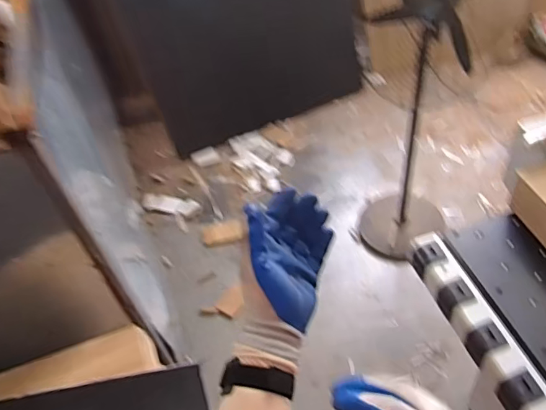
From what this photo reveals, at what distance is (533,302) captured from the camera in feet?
2.794

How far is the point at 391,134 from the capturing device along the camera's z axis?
273.1 cm

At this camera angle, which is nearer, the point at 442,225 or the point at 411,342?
the point at 411,342

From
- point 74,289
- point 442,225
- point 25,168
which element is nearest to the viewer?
point 25,168

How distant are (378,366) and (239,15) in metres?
1.900

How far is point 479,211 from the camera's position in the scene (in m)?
2.271

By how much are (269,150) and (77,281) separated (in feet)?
5.246

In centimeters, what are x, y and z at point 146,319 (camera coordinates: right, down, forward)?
(-36.0, 34.9, 154.4)

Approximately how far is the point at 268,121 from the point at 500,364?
2.318m

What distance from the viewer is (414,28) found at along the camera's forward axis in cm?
166.8

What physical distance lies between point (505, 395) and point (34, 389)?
107.2cm

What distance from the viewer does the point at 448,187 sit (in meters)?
2.428

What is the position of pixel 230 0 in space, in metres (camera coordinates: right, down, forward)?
(-0.170, -0.987, 2.710)

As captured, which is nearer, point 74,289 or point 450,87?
point 74,289

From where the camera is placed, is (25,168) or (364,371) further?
(364,371)

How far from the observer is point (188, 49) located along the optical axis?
2.794 metres

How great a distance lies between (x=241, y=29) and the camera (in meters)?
2.778

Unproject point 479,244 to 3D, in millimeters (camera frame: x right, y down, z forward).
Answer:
(436, 80, 974)

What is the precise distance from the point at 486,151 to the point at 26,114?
2.191 meters

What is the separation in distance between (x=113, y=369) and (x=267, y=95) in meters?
1.961

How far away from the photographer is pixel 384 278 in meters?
2.081

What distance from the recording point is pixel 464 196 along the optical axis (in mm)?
2370

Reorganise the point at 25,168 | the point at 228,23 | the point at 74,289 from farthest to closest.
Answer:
the point at 228,23 > the point at 74,289 > the point at 25,168
